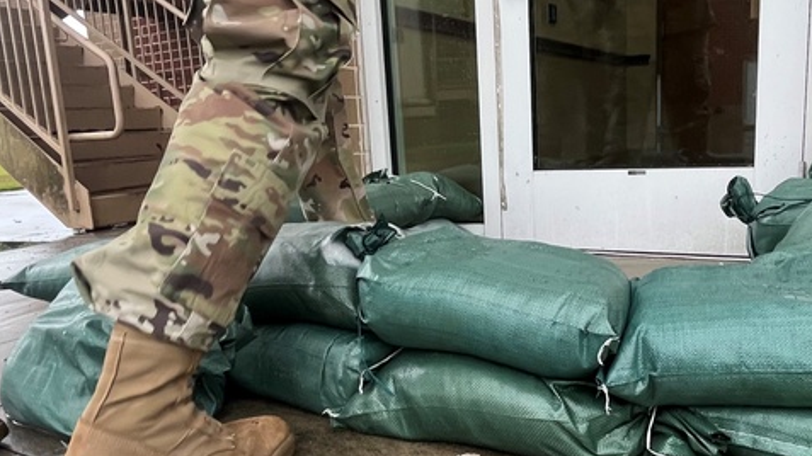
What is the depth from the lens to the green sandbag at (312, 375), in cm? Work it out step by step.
Edge pixels: (241, 346), (370, 382)
Real size across the line of sight ≈ 25.0 cm
Apparent size = √((370 - 241)² + (382 - 346)²) = 134 px
Focal length ≈ 720 px
Depth = focal length · real size / apparent size = 720 · 25.0 / 134 = 134.3 cm
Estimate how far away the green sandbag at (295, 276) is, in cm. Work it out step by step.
Edge pixels: (243, 297), (357, 297)
Real size across the line of sight ≈ 20.4 cm
Apparent size = 357 - 243 = 114 px
Depth = focal length · real size / apparent size = 720 · 20.4 / 114 = 128.8 cm
